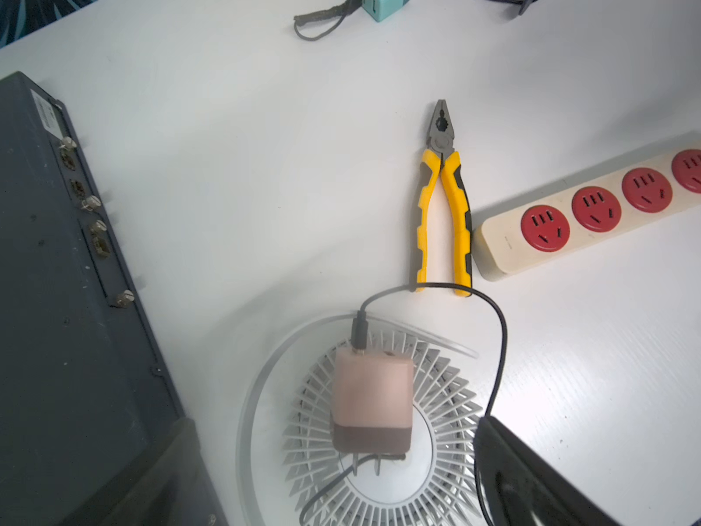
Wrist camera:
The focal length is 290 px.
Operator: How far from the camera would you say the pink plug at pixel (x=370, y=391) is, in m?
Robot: 0.152 m
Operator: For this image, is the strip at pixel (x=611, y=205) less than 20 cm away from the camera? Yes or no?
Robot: No
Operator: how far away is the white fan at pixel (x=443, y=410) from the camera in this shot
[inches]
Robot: 7.2 in
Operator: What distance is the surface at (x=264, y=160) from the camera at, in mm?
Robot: 288 mm
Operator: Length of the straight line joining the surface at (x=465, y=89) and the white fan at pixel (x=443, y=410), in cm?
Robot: 28.6 cm
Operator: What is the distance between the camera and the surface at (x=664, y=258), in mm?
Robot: 269 mm
